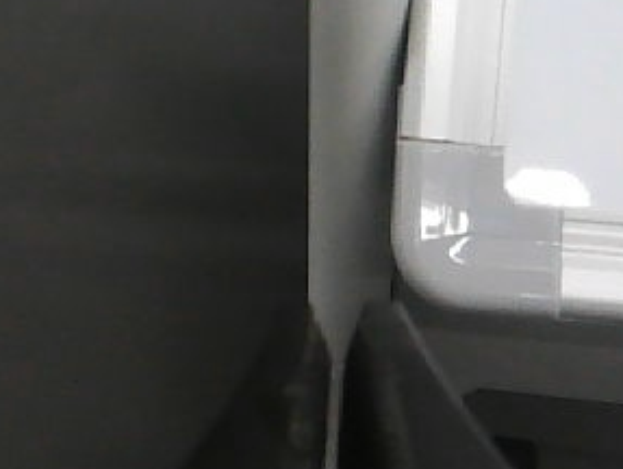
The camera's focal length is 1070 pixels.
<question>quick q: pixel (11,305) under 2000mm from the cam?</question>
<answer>yes</answer>
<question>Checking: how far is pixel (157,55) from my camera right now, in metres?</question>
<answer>From where the picture was taken, pixel (157,55) is about 0.62m away.</answer>
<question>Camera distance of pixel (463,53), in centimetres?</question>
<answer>From the lens, pixel (463,53) is about 20cm away.</answer>
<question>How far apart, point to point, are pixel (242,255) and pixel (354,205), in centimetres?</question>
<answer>Taking depth into account, pixel (242,255) and pixel (354,205) are 50cm apart.</answer>
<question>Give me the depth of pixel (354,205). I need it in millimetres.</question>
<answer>From the viewpoint of this photo, pixel (354,205) is 232mm away.</answer>
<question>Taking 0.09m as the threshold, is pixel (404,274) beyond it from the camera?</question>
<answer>yes</answer>
